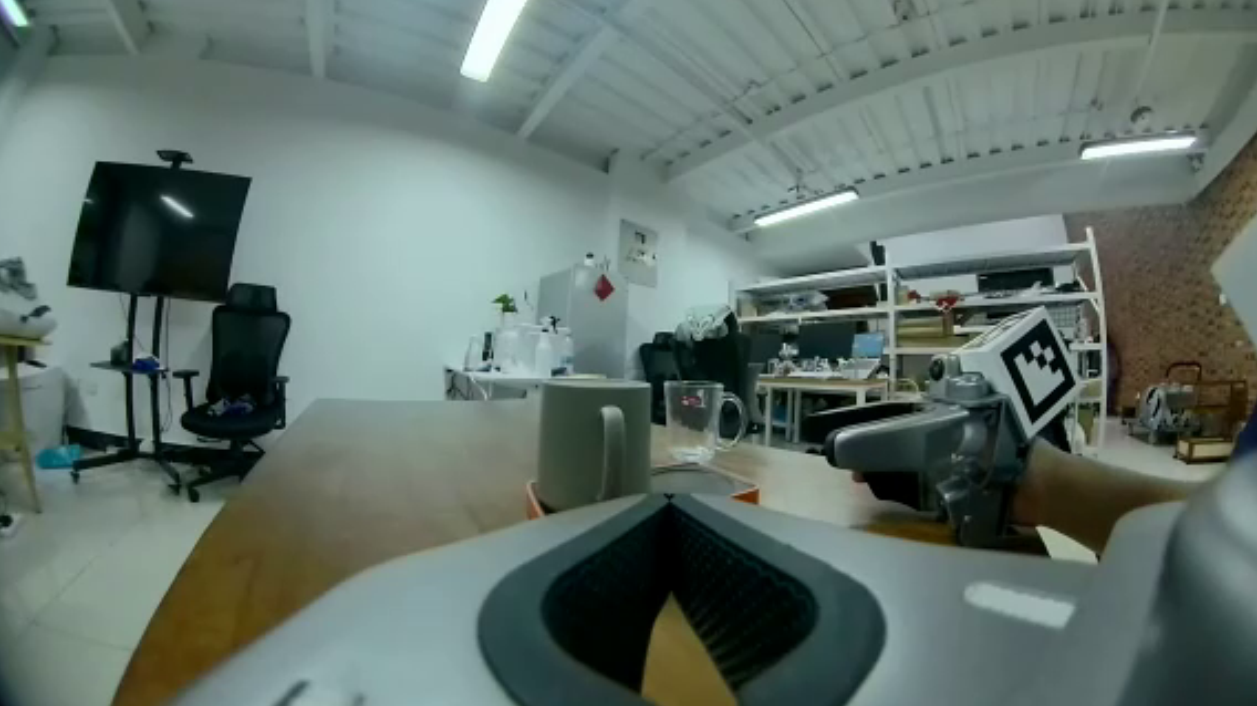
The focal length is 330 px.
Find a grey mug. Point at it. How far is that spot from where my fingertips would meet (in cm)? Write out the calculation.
Where the fingertips would meet: pixel (682, 490), depth ≈ 11.0 cm
Grey mug: pixel (591, 443), depth ≈ 20.1 cm
Ahead = object depth - fingertip depth = 20.1 - 11.0 = 9.1 cm
Right of the fingertips ≈ -5.0 cm
Down from the fingertips ≈ 1.4 cm
Distance = √(ahead² + right² + down²) = √(9.1² + (-5.0)² + 1.4²) = 10.5 cm
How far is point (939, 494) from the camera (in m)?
0.186
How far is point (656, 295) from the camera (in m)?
3.420
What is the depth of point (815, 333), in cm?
316.8
